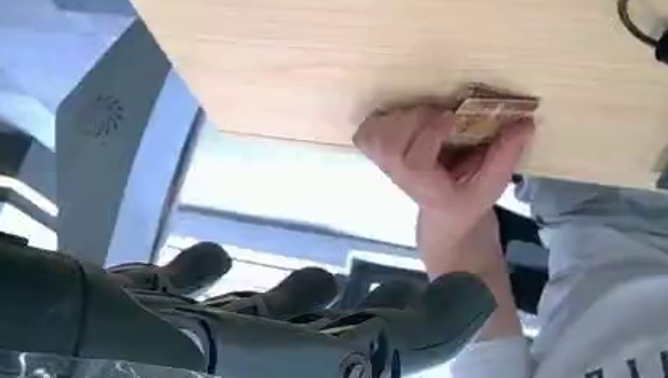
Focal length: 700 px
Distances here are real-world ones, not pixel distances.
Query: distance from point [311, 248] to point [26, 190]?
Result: about 4.5 feet
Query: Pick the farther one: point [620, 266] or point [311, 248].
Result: point [311, 248]
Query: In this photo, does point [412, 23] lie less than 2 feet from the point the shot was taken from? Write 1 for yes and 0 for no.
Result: 1
